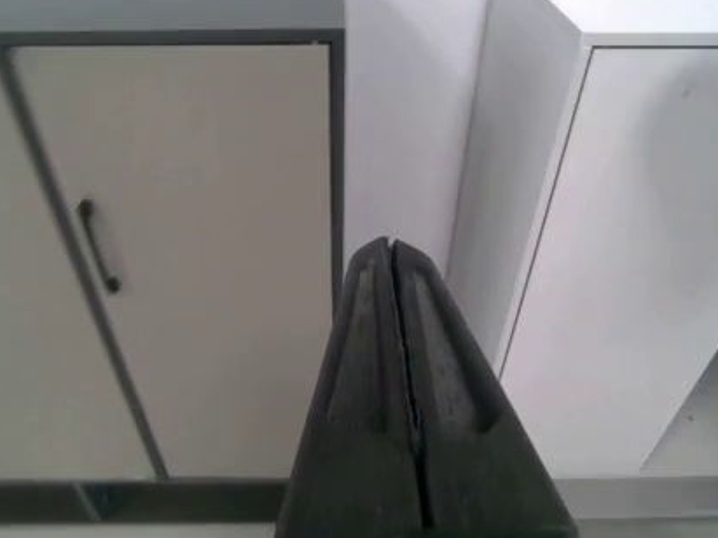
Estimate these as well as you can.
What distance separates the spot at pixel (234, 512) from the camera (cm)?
88.7 cm

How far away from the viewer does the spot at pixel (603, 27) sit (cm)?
42.1 cm

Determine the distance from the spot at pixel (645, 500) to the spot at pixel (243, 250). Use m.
0.808 m

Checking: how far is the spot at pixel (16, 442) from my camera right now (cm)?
72.6 cm

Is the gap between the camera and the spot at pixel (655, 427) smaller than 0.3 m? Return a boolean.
False

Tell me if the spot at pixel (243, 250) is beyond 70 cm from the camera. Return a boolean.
False

